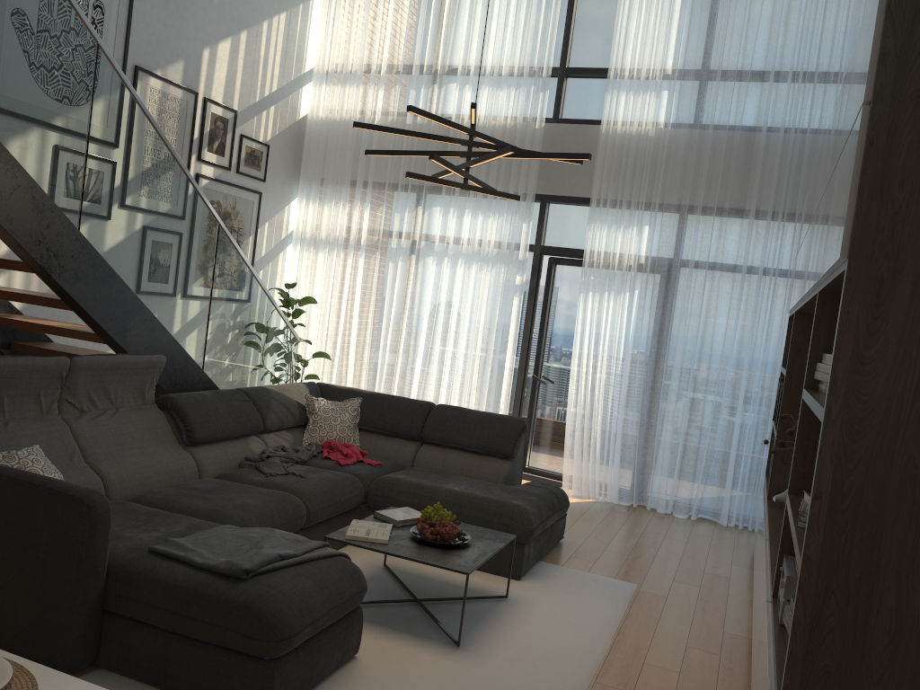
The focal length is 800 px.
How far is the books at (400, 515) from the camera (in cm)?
403.1
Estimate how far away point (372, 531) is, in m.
3.72
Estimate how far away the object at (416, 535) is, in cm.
377.6
